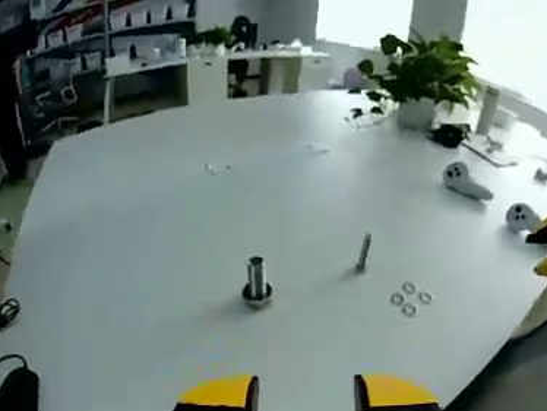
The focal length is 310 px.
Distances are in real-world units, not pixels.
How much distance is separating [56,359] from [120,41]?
523.3 cm

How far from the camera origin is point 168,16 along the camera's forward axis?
418.1 centimetres

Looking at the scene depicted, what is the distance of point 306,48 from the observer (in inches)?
130.73

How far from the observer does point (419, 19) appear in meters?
2.217

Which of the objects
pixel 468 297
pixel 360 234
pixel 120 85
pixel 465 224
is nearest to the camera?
pixel 468 297

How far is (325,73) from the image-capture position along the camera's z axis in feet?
11.050

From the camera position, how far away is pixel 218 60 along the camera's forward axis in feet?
8.825

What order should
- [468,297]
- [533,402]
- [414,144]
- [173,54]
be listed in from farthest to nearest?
[173,54] → [414,144] → [468,297] → [533,402]

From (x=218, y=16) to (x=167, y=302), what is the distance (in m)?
5.366

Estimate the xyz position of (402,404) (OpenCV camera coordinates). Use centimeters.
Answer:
(3.7, 5.7, 7.0)

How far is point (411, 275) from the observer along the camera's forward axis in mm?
392

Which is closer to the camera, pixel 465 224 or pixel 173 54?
pixel 465 224

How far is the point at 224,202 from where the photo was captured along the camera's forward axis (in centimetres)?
53.6

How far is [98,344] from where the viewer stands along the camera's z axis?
291 mm

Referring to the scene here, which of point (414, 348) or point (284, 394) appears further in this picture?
point (414, 348)

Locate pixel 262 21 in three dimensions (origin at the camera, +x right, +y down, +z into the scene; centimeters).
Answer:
(-26.5, -332.4, 486.6)

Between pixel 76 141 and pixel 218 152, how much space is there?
55.4 centimetres

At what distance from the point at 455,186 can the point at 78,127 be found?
4.204 metres

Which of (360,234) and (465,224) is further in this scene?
(465,224)

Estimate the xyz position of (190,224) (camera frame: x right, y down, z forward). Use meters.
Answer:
(-0.132, 0.028, 0.482)

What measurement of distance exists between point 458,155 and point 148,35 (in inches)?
197.85

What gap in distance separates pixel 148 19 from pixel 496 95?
196.95 inches

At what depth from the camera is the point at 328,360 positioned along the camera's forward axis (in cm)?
28.8
